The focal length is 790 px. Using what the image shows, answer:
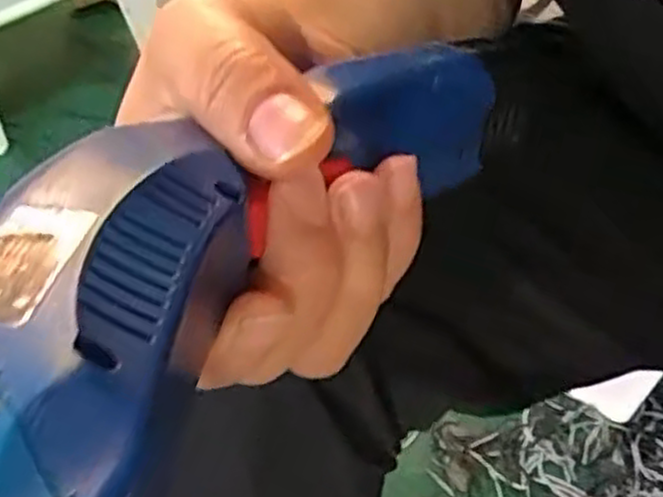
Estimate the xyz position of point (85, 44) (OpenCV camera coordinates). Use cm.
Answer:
(-32.9, -27.1, 105.3)

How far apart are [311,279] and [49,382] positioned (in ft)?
0.27

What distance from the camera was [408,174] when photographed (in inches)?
7.51

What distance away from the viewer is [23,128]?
3.125 feet

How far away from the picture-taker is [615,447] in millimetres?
640

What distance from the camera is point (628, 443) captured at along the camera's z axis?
2.099 ft

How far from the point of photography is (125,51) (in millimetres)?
1095

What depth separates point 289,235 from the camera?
168 millimetres

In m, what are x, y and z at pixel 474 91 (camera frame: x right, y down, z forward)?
(0.039, -0.043, 0.217)

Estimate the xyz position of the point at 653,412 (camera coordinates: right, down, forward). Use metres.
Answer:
(0.268, 0.137, 0.656)

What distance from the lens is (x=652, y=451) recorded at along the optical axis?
63.1 cm

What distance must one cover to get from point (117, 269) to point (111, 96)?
0.97 metres

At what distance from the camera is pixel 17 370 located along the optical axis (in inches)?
3.78

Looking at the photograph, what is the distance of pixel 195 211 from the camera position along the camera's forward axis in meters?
0.14

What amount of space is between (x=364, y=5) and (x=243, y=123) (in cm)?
12.7
